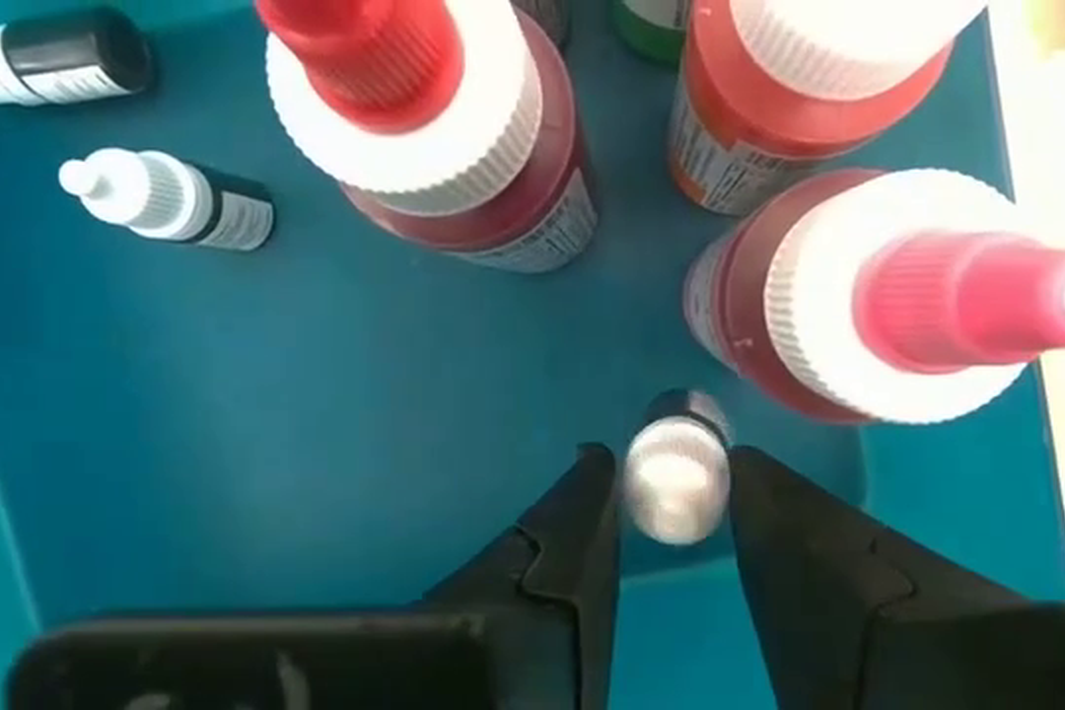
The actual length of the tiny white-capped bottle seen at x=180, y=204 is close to 47 millimetres.
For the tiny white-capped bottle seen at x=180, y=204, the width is 17 millimetres.
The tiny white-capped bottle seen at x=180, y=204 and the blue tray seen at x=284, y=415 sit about 62 millimetres from each other.
